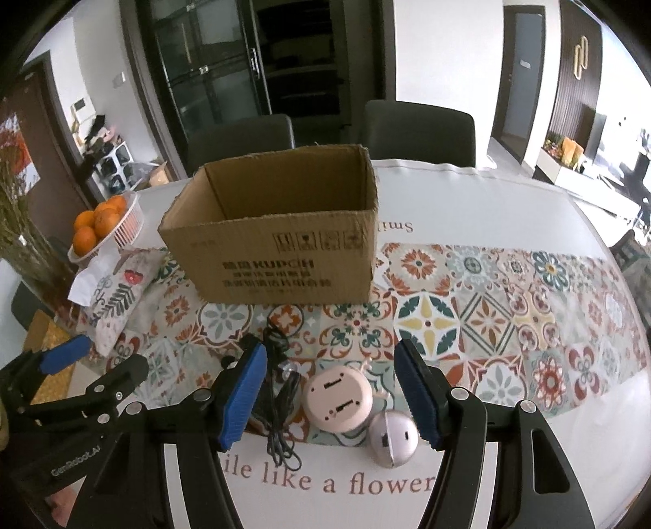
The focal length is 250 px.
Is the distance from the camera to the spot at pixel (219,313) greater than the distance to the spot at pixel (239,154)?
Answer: no
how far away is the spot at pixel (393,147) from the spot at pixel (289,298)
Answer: 611 millimeters
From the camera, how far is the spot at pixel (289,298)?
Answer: 316 millimeters
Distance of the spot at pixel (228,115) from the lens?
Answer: 1257 millimeters
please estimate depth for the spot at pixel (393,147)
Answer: 673 millimeters
